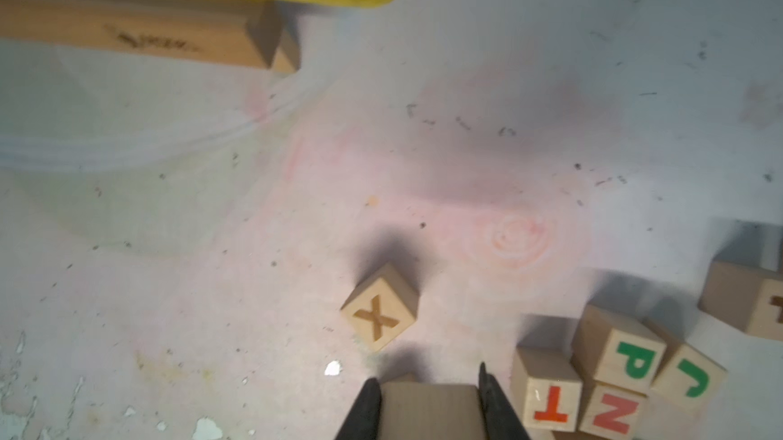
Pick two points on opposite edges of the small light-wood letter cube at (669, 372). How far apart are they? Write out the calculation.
Actual span ≈ 2.9 cm
Edges: (656, 392), (688, 345)
Span in the image = √((688 - 656)² + (392 - 345)²) = 57 px
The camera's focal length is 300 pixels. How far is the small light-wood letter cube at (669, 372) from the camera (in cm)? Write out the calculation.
Distance from the camera = focal length × actual span / span in the image = 300 × 2.9 / 57 = 15.3 cm
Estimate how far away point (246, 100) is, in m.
0.178
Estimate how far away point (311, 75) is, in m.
0.175
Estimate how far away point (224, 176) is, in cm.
18.4
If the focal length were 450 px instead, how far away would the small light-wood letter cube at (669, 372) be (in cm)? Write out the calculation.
Distance from the camera = focal length × actual span / span in the image = 450 × 2.9 / 57 = 22.9 cm
